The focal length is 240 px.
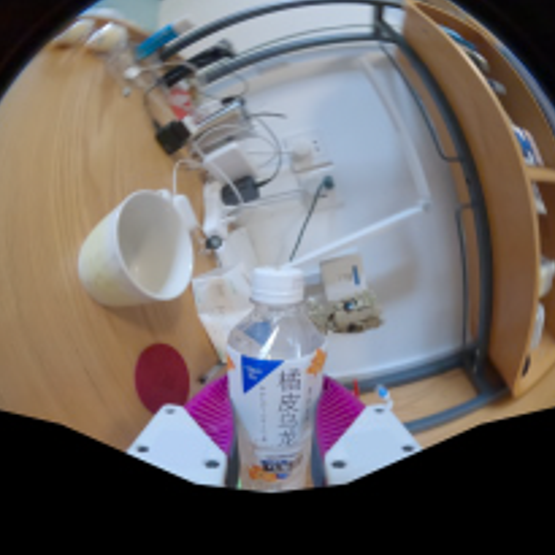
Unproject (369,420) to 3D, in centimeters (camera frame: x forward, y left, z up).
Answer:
(8.3, -4.0, -6.2)

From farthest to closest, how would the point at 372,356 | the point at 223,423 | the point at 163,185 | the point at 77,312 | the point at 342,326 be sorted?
the point at 372,356, the point at 342,326, the point at 163,185, the point at 77,312, the point at 223,423

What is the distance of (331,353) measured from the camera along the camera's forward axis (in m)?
0.545

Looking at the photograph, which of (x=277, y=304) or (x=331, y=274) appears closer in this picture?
(x=277, y=304)

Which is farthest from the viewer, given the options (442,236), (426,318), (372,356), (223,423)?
(372,356)

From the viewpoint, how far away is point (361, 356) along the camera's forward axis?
0.529 m

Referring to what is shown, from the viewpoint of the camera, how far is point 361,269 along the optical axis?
0.435m

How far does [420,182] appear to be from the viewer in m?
0.330

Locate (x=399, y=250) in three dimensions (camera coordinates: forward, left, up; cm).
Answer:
(45.2, -25.8, 5.7)

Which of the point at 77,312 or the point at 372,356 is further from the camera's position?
the point at 372,356

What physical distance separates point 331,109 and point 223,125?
0.247 meters

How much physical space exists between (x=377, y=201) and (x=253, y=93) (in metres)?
0.382

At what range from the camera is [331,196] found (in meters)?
0.455

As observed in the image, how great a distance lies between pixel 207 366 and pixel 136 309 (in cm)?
13.7

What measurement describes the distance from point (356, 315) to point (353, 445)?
293 mm

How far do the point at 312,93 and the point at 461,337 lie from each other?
0.694 meters

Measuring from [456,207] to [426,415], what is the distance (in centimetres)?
45.2

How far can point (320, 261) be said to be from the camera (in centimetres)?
45.1

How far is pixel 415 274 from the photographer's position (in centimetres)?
45.5

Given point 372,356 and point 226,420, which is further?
point 372,356

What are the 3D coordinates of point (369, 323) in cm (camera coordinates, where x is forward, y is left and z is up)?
(34.8, -14.5, -7.2)

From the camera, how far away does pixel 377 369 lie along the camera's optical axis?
524 mm

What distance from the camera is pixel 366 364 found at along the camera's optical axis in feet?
1.743
